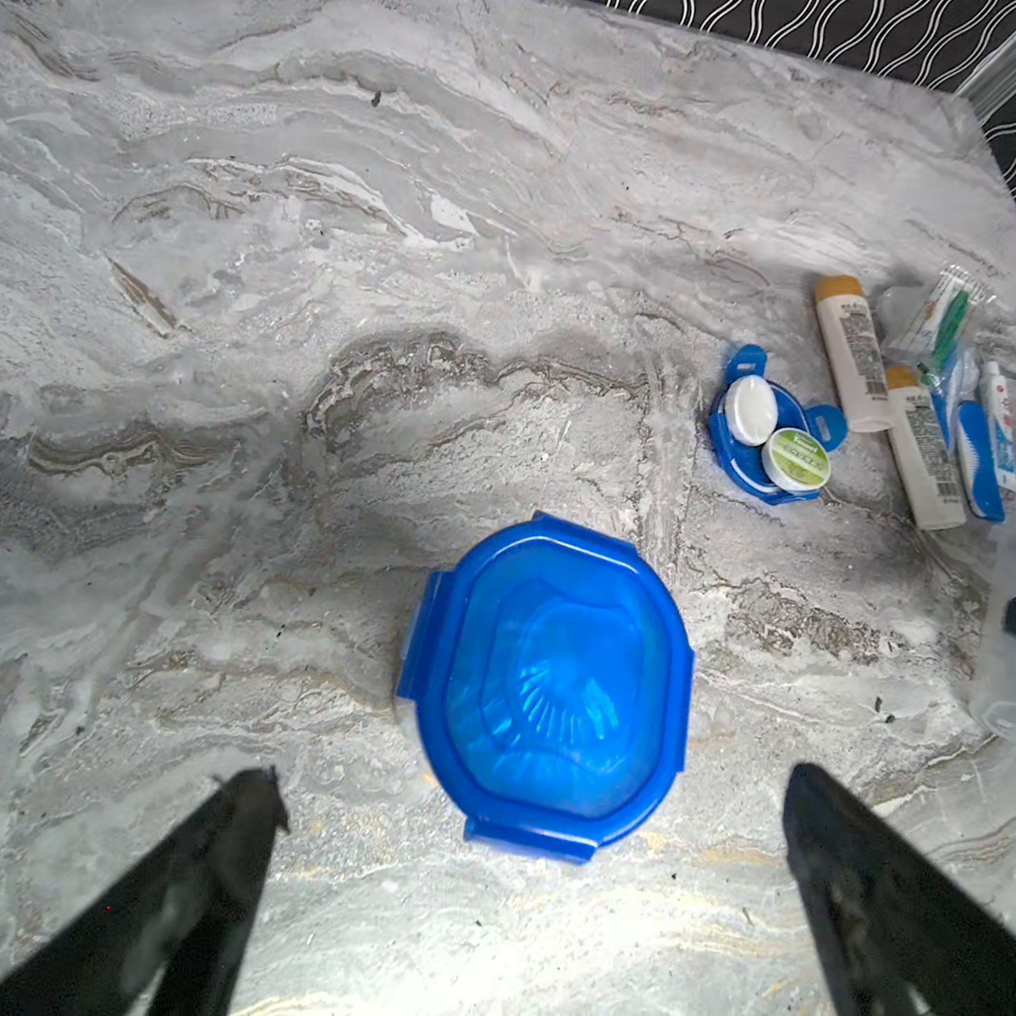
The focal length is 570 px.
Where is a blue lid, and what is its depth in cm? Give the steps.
Position in the image: (550, 677)
Edge pixels: (426, 758), (682, 621)
Size in pixels = √((682 − 426)² + (758 − 621)²) = 290 px
Actual size ≈ 8.5 cm
Distance from the camera = focal length × actual size ÷ size in pixels = 570 × 8.5 ÷ 290 = 16.7 cm
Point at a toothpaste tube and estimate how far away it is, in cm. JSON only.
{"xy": [998, 431], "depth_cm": 48.1}
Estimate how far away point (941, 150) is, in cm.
62.1
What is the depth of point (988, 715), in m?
0.39
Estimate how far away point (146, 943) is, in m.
0.07
